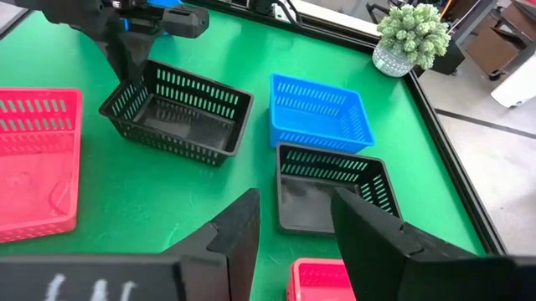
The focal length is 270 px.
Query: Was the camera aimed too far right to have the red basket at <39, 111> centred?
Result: Yes
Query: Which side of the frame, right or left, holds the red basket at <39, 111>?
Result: Left
